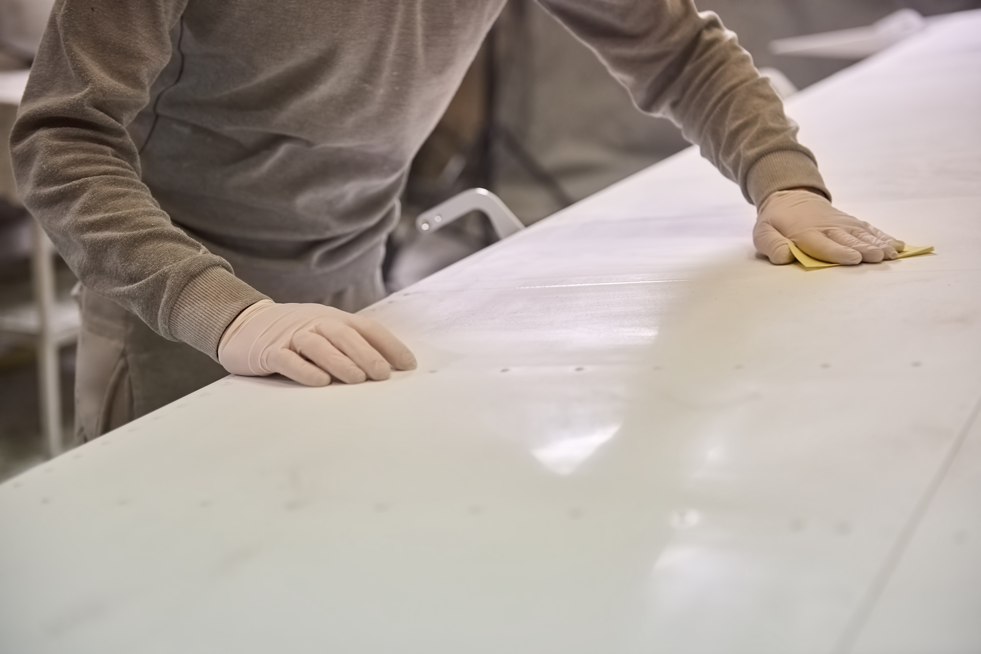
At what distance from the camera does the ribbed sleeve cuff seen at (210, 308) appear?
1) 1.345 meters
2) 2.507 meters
1)
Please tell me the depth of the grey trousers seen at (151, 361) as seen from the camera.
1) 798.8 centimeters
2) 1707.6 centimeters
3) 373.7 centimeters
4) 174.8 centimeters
4)
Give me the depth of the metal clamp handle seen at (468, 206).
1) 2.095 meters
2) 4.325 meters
1)
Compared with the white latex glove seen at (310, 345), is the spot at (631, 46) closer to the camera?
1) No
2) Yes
1)
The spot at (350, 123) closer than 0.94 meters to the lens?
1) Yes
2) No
2)
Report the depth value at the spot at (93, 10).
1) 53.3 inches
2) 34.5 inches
1)
